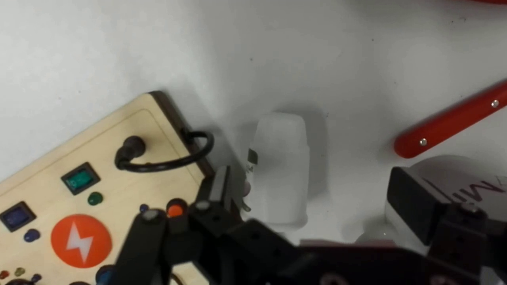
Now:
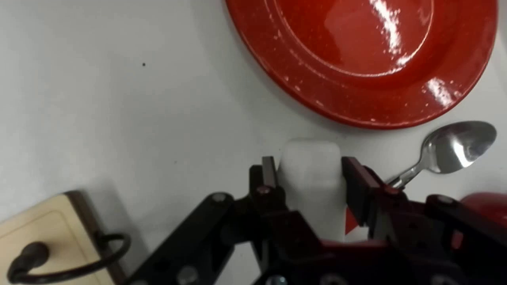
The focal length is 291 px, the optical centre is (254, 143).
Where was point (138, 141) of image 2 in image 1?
[212, 37]
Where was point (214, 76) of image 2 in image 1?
out of view
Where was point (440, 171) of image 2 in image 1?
out of view
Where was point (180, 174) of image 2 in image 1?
[257, 73]
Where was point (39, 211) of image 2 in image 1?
[131, 109]
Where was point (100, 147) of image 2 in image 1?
[176, 44]
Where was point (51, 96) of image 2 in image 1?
out of view
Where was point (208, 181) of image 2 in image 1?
[287, 80]
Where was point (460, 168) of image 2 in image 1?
out of view
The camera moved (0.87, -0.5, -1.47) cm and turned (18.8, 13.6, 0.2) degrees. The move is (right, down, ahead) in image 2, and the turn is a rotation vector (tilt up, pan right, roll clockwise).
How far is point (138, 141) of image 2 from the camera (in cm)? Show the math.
Match in image 1: (212, 37)
Lens distortion: small
Corrected for the turn = (212, 37) rotated by (-18.8, -13.6, -0.2) degrees = (142, 134)
Parallax in y = 134 − 141 = -7 px, too small to triangulate
Depth by eye ≈ 20.7 cm
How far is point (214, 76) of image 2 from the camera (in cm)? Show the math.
Match in image 1: out of view, so can't triangulate
Depth by eye ≈ 22.3 cm
